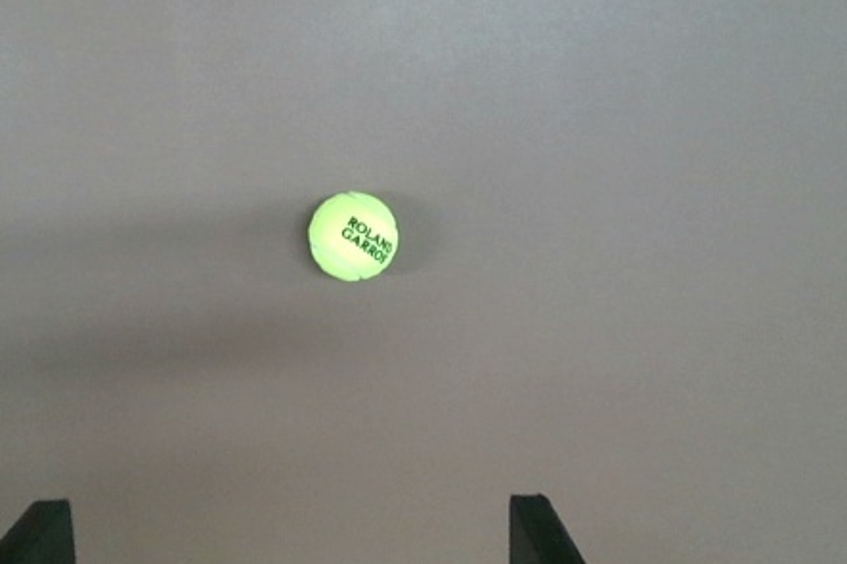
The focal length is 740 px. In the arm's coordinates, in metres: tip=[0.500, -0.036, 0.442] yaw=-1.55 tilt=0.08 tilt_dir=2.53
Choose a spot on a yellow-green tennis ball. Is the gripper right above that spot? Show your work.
Yellow-green tennis ball: pixel (350, 232)
Where the gripper would land: (347, 223)
Offset right in the picture ≈ 0.003 m
Offset up in the picture ≈ -0.006 m
Picture right, in the arm's axes = (cos(yaw), sin(yaw)) = (cos(-1.55), sin(-1.55)) = (0.021, -1.000)
Picture up, in the arm's axes = (-sin(yaw), cos(yaw)) = (1.000, 0.021)
Move = offset right · picture right + offset up · picture up = 0.003 · (0.021, -1.000) + (-0.006) · (1.000, 0.021) = (-0.006, -0.003) m
Goal = tip + move = (0.500, -0.036) + (-0.006, -0.003) = (0.494, -0.039) m
Distance to move = √((-0.006)² + (-0.003)²) = 0.007 m
Lined up (within 0.02 m)? 0.007 < 0.02, so yes
